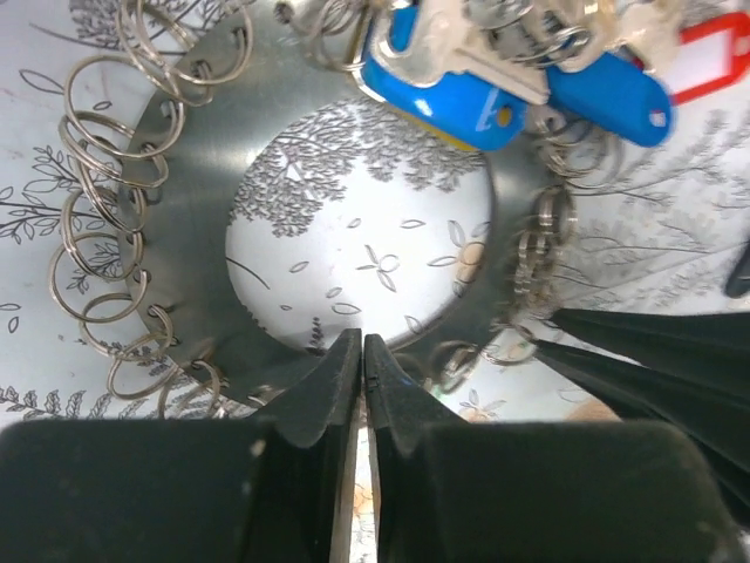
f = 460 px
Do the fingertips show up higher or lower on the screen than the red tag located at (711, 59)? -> In the camera image, the fingertips appear lower than the red tag located at (711, 59).
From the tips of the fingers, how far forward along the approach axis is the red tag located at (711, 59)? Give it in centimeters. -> Around 7.4 cm forward.
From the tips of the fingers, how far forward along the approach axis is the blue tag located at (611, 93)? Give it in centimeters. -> Around 4.6 cm forward.
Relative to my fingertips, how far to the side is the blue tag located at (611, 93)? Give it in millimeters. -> Best guess: 72 mm right.
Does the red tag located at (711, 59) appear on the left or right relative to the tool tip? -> It's right for the red tag located at (711, 59).
